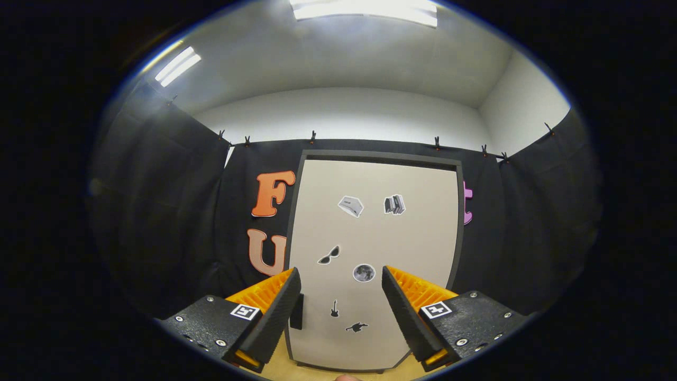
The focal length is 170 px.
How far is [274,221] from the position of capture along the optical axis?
87.1cm

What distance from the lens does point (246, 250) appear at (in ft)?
2.816

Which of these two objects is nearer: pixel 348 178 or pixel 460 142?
pixel 348 178

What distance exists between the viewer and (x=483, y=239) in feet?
2.193

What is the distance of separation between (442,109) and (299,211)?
5.248ft

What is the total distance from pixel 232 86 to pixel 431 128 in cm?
198.2

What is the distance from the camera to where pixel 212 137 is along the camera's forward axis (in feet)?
2.924

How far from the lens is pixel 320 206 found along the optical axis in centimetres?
28.0

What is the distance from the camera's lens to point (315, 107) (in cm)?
122.8

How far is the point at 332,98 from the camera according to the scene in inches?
49.19

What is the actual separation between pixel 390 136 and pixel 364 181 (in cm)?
97.0

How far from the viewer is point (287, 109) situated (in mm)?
1250

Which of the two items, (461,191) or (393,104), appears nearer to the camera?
(461,191)

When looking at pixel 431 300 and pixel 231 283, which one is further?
pixel 231 283

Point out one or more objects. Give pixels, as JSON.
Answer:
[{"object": "round grey moon", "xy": [364, 273]}]

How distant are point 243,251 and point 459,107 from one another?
2230 mm

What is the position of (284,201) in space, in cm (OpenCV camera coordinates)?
(-31.5, 2.4, 88.9)

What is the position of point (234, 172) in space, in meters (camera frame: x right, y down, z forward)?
(-0.725, -0.193, 0.985)
